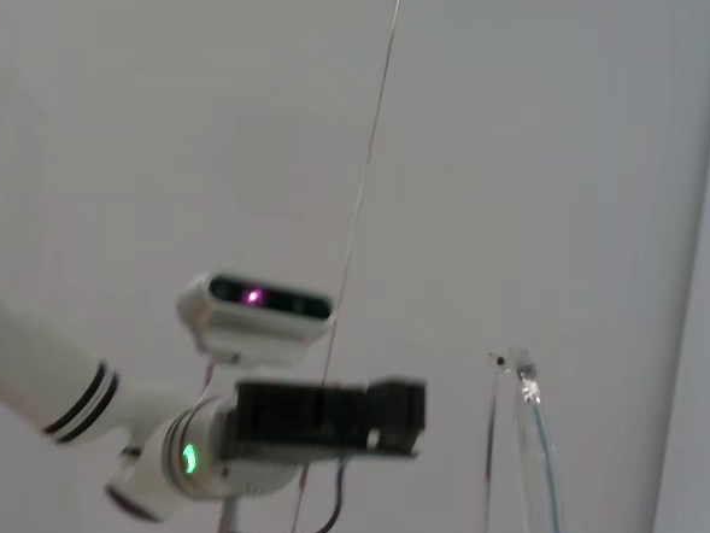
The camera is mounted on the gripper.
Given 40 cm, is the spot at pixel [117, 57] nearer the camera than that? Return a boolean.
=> False
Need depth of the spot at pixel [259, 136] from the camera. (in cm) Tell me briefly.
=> Around 76.0 cm.
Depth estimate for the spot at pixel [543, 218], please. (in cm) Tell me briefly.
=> The camera is 79.4 cm from the spot at pixel [543, 218].
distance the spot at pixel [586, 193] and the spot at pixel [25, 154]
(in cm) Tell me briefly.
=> Close to 58.3 cm.
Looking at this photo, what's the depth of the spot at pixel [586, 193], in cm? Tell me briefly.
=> Around 79.8 cm.
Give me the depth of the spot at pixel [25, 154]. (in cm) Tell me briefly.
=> Close to 73.7 cm.
